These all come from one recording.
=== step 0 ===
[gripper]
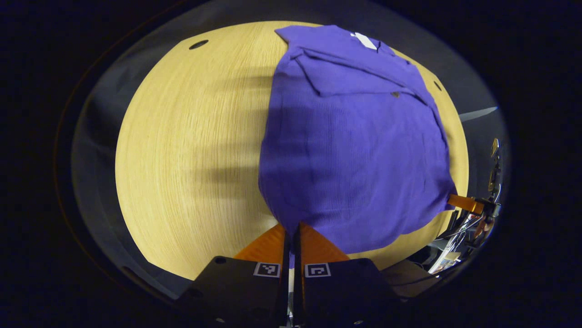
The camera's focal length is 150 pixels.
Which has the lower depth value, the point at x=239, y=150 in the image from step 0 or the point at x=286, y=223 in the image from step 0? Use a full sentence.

Between the point at x=239, y=150 in the image from step 0 and the point at x=286, y=223 in the image from step 0, the one closer to the camera is the point at x=286, y=223 in the image from step 0.

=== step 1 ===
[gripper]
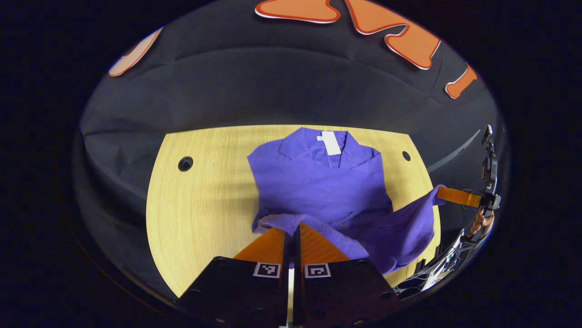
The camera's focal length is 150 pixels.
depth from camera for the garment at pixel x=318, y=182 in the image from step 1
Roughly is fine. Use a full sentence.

The scene depth at the garment at pixel x=318, y=182 in the image from step 1 is 0.38 m.

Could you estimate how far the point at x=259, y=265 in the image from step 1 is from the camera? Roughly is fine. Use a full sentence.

The estimated depth of the point at x=259, y=265 in the image from step 1 from the camera is 0.07 m.

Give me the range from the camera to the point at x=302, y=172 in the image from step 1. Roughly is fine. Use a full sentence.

The distance from the camera to the point at x=302, y=172 in the image from step 1 is 0.38 m.

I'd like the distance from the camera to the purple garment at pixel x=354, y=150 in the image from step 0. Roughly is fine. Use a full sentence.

The purple garment at pixel x=354, y=150 in the image from step 0 lies at roughly 0.15 m from the camera.

